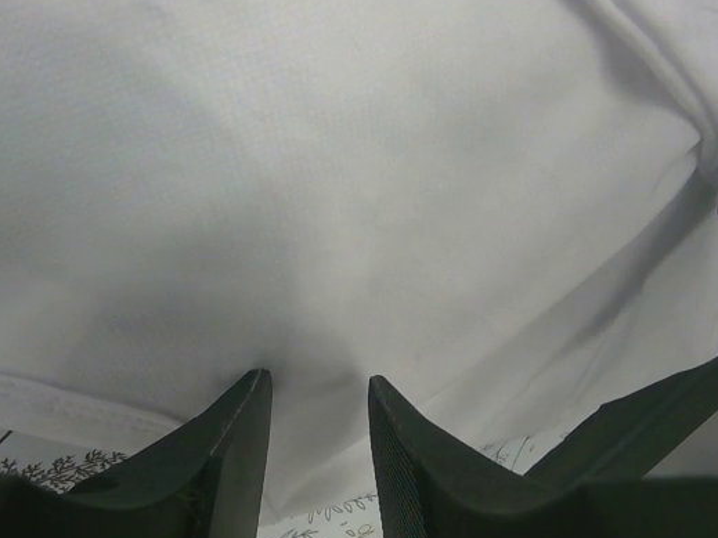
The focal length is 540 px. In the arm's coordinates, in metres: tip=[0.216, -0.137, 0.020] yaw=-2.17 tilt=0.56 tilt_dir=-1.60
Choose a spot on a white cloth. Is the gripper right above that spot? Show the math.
White cloth: at (162, 190)
Going straight down, the gripper lands at: (302, 368)
Gap right in the image ≈ -0.031 m
Gap up in the image ≈ 0.058 m
Image right, in the arm's axes = (cos(yaw), sin(yaw)) = (cos(-2.17), sin(-2.17)) = (-0.564, -0.826)
Image up, in the arm's axes = (-sin(yaw), cos(yaw)) = (0.826, -0.564)
Move = gap right × image right + gap up × image up = -0.031 × (-0.564, -0.826) + 0.058 × (0.826, -0.564) = (0.065, -0.007) m
New position = tip + move = (0.216, -0.137) + (0.065, -0.007) = (0.281, -0.144) m
Distance to move = √(0.065² + (-0.007)²) = 0.065 m
Lined up (within 0.02 m)? 0.065 ≥ 0.02, so no
